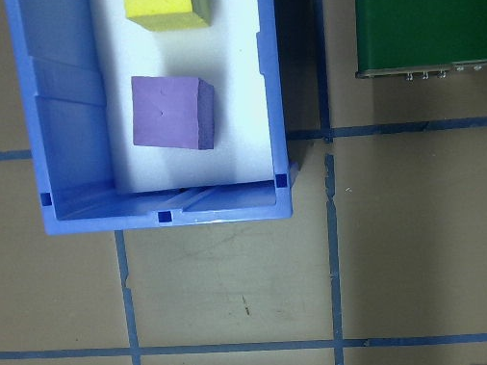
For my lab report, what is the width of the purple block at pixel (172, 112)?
0.073 m
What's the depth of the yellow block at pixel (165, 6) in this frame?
0.371 m
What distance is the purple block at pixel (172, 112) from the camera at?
0.385 m
